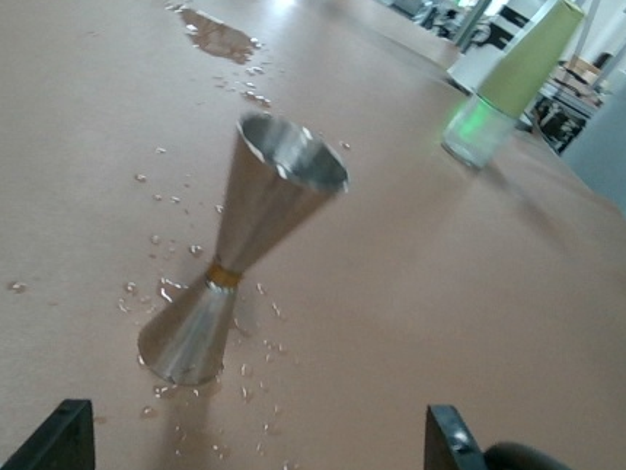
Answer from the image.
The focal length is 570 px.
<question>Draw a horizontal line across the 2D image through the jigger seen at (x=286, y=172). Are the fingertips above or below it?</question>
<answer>below</answer>
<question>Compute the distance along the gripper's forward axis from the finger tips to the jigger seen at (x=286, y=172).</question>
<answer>0.039 m</answer>
